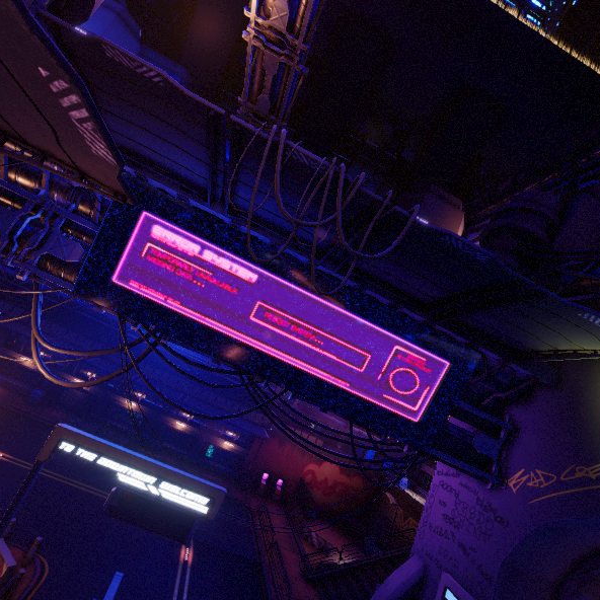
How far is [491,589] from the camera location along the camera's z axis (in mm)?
12268

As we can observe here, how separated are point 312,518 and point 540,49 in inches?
3177

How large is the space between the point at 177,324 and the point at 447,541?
586 inches

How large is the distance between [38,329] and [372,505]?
1371 inches

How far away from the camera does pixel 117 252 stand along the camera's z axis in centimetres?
1052

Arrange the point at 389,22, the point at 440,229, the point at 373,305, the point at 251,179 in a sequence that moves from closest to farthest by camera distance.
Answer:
the point at 440,229, the point at 251,179, the point at 373,305, the point at 389,22

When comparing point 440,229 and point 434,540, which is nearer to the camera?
point 440,229

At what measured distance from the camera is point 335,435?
35.4 meters

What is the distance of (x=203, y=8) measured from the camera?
55.7 m

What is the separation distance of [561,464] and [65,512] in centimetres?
2332

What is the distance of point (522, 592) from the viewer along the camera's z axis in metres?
12.3

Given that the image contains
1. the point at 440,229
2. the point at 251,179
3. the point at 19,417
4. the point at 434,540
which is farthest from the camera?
the point at 19,417

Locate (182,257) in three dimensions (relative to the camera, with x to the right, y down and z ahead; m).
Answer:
(-3.96, -1.42, 10.77)

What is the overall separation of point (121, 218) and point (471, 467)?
15956 mm

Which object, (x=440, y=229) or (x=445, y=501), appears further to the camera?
(x=445, y=501)

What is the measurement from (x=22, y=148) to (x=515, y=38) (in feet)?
251

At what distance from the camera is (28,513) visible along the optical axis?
637 inches

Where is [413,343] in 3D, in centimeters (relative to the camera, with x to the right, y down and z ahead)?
(413, 157, 1209)

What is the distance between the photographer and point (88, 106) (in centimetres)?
291

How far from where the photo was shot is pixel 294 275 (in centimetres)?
1125

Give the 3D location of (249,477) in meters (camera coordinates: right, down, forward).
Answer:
(-4.89, 17.10, 31.56)

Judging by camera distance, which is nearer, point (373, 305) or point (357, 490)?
point (373, 305)

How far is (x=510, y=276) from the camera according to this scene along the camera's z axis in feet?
27.2
